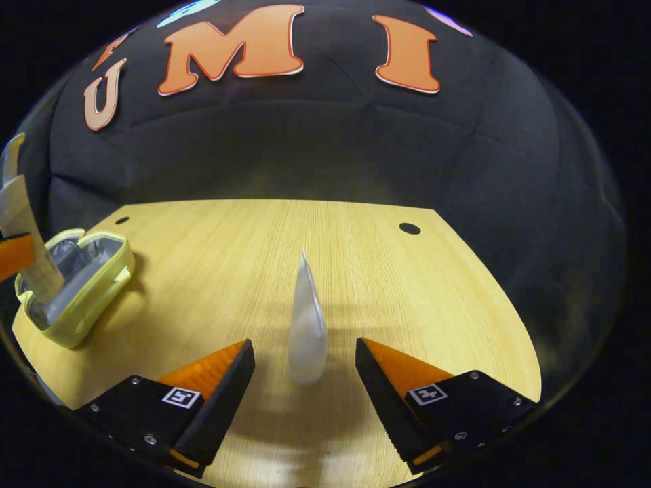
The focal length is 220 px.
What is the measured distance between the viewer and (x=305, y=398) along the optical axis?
17.4 centimetres

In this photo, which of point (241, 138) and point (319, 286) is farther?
point (241, 138)

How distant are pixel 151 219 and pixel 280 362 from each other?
0.587 metres

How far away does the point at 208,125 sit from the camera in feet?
1.331

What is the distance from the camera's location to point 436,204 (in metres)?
0.612

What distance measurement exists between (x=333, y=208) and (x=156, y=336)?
0.510m

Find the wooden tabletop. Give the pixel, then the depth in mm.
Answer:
[243,271], 353 mm

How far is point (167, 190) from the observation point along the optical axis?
0.537 m

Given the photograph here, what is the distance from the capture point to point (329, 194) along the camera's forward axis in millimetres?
590

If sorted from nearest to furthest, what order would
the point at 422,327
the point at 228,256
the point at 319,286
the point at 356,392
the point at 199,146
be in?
the point at 356,392, the point at 422,327, the point at 319,286, the point at 228,256, the point at 199,146

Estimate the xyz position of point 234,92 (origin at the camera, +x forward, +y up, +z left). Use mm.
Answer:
(349, 400, 190)

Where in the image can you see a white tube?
[306, 326]

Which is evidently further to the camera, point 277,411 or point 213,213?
point 213,213

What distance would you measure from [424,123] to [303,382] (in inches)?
24.69

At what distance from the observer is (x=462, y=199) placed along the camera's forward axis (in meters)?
0.580

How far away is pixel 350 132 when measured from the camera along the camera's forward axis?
45.4 centimetres

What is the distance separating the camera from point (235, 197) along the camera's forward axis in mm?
581

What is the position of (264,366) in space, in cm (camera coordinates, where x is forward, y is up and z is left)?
(20.5, -15.9, 6.5)

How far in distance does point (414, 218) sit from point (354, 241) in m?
0.226
